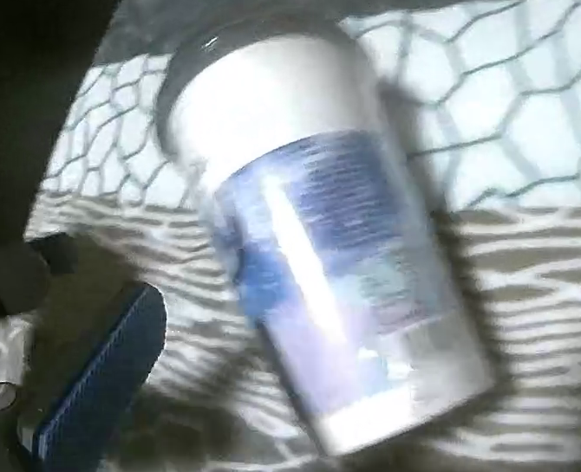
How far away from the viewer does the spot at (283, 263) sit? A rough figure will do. Approx. 14 cm
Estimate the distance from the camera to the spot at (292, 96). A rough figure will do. Approx. 14 cm
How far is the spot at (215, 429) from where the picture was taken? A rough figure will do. Approx. 21 cm
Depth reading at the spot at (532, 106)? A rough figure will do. Approx. 17 cm
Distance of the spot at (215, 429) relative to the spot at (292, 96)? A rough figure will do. Approx. 14 cm
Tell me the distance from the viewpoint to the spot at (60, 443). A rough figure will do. Approx. 8 cm
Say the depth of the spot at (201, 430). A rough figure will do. Approx. 21 cm
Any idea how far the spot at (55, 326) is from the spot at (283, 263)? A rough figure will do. Approx. 20 cm
